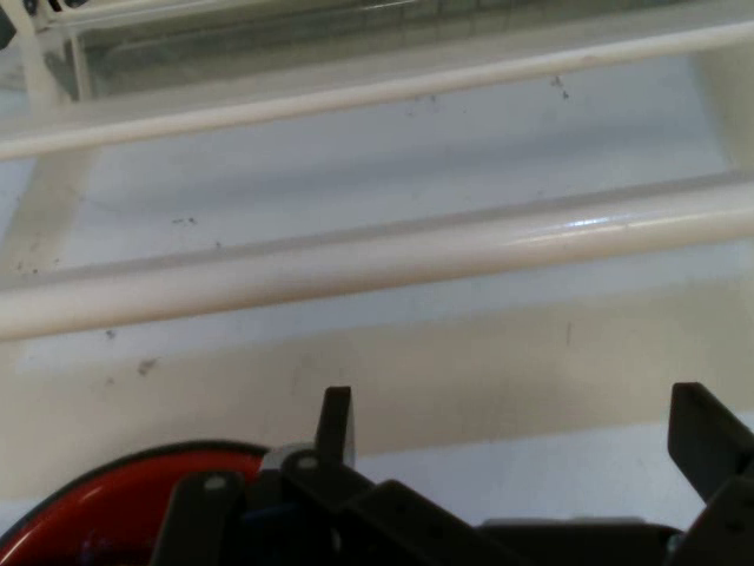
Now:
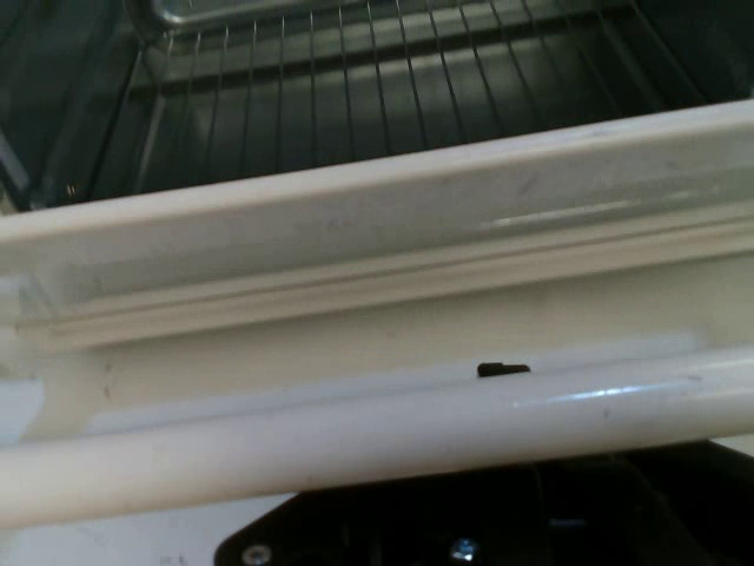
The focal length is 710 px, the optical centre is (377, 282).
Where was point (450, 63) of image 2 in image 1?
out of view
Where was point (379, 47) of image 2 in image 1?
out of view
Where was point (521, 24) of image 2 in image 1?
out of view
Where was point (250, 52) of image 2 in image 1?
out of view
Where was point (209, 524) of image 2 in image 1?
[217, 199]
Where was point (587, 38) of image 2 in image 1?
out of view
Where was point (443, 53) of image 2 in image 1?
out of view
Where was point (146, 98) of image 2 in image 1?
out of view
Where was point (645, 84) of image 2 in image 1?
out of view
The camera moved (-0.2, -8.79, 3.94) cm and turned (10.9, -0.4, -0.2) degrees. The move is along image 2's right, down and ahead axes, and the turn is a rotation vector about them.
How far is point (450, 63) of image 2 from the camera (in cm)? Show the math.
Match in image 1: out of view, so can't triangulate
Depth by eye ≈ 55.3 cm
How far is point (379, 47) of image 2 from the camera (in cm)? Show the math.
Match in image 1: out of view, so can't triangulate
Depth by eye ≈ 57.4 cm
